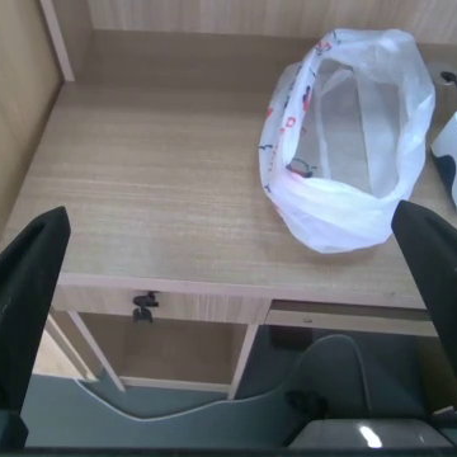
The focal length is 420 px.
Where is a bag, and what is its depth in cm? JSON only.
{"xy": [349, 113], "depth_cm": 60.1}
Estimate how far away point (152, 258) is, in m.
0.476
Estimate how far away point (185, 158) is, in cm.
56.2
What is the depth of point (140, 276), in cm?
46.4
